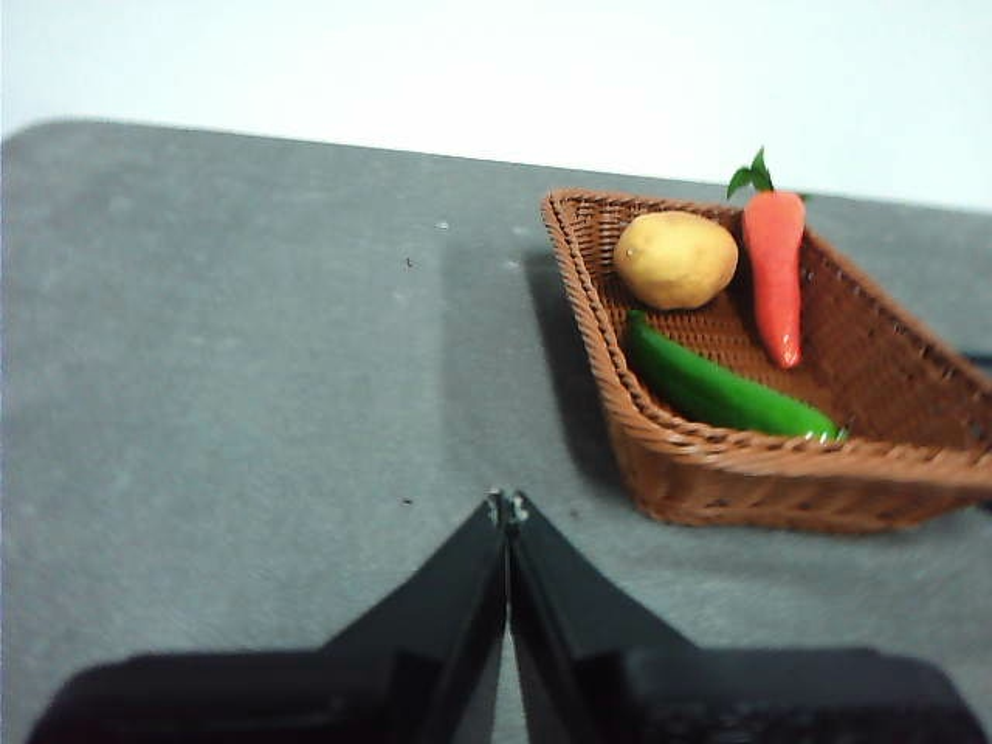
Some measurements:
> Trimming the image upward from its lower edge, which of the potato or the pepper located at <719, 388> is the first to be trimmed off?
The pepper
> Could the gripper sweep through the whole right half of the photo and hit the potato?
Yes
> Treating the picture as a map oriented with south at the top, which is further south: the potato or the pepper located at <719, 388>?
The potato
